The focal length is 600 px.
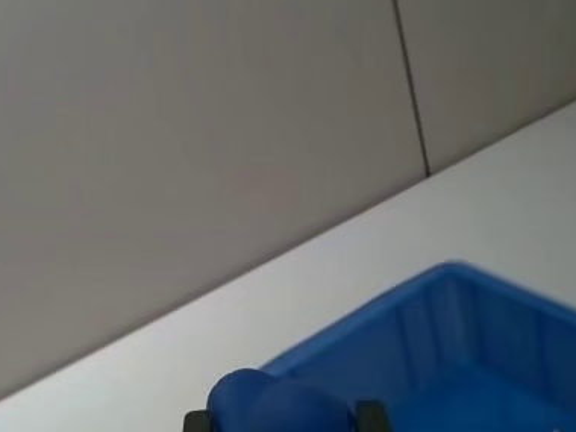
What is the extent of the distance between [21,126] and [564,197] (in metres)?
0.458

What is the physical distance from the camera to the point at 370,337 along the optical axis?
331 millimetres

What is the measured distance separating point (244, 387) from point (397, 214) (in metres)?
0.443

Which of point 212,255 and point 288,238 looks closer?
point 212,255

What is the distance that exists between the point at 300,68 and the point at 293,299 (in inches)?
8.28

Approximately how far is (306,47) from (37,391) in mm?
377

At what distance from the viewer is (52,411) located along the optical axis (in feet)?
1.439

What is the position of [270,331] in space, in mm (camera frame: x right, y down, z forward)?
(-14, 90, 465)

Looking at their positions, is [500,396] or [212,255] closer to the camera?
[500,396]

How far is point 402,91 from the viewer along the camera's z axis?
0.616m

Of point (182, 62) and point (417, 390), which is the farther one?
point (182, 62)

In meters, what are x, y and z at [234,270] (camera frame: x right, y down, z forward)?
(-0.051, 0.052, 0.565)

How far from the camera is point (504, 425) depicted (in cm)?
32.8

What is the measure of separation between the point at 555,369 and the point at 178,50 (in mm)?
360

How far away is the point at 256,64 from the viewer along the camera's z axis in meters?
0.529

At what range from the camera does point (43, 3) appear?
1.415 ft

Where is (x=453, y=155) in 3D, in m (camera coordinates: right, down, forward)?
(0.182, -0.067, 0.671)

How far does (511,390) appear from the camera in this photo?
1.136 feet

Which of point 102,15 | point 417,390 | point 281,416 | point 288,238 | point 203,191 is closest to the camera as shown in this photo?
point 281,416

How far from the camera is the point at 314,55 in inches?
21.88

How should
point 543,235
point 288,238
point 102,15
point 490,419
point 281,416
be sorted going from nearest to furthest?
point 281,416 < point 490,419 < point 102,15 < point 543,235 < point 288,238

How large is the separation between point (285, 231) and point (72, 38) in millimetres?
260

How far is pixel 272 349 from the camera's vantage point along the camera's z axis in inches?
17.48
